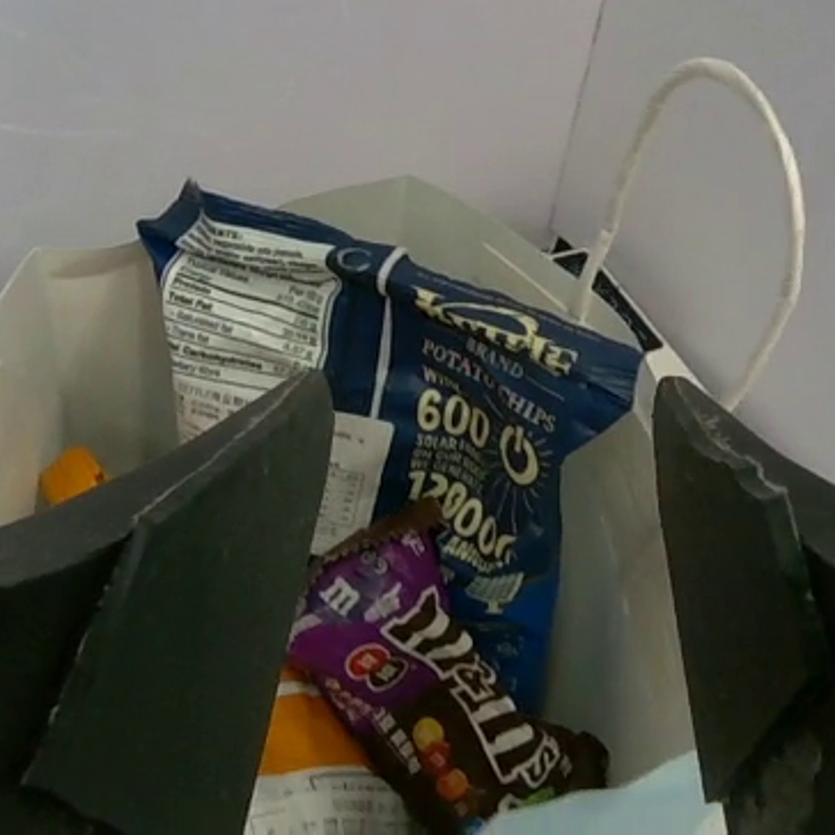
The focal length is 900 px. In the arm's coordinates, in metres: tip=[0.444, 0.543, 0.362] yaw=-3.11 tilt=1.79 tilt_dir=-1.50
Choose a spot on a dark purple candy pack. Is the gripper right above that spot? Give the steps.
Dark purple candy pack: at (411, 650)
Going straight down, the gripper lands at: (398, 794)
Gap right in the image ~ -0.002 m
Gap up in the image ~ 0.024 m
Image right, in the arm's axes = (cos(yaw), sin(yaw)) = (cos(-3.11), sin(-3.11)) = (-1.000, -0.032)
Image up, in the arm's axes = (-sin(yaw), cos(yaw)) = (0.032, -1.000)
Move = gap right * image right + gap up * image up = -0.002 * (-1.000, -0.032) + 0.024 * (0.032, -1.000) = (0.003, -0.024) m
New position = tip + move = (0.444, 0.543) + (0.003, -0.024) = (0.447, 0.519) m
Distance to move = sqrt(0.003**2 + (-0.024)**2) = 0.024 m
Lined up (within 0.02 m)? 0.024 >= 0.02, so no
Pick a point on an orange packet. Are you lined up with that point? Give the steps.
Orange packet: at (303, 744)
Going straight down, the gripper lands at: (398, 794)
Gap right in the image ~ -0.026 m
Gap up in the image ~ 0.000 m
Image right, in the arm's axes = (cos(yaw), sin(yaw)) = (cos(-3.11), sin(-3.11)) = (-1.000, -0.032)
Image up, in the arm's axes = (-sin(yaw), cos(yaw)) = (0.032, -1.000)
Move = gap right * image right + gap up * image up = -0.026 * (-1.000, -0.032) + 0.000 * (0.032, -1.000) = (0.026, 0.001) m
New position = tip + move = (0.444, 0.543) + (0.026, 0.001) = (0.470, 0.544) m
Distance to move = sqrt(0.026**2 + 0.001**2) = 0.026 m
Lined up (within 0.02 m)? 0.026 >= 0.02, so no
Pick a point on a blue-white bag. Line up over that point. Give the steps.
Blue-white bag: at (459, 400)
Going straight down, the gripper lands at: (398, 794)
Gap right in the image ~ 0.000 m
Gap up in the image ~ 0.061 m
Image right, in the arm's axes = (cos(yaw), sin(yaw)) = (cos(-3.11), sin(-3.11)) = (-1.000, -0.032)
Image up, in the arm's axes = (-sin(yaw), cos(yaw)) = (0.032, -1.000)
Move = gap right * image right + gap up * image up = 0.000 * (-1.000, -0.032) + 0.061 * (0.032, -1.000) = (0.002, -0.061) m
New position = tip + move = (0.444, 0.543) + (0.002, -0.061) = (0.446, 0.482) m
Distance to move = sqrt(0.002**2 + (-0.061)**2) = 0.061 m
Lined up already (within 0.02 m)? 0.061 >= 0.02, so no
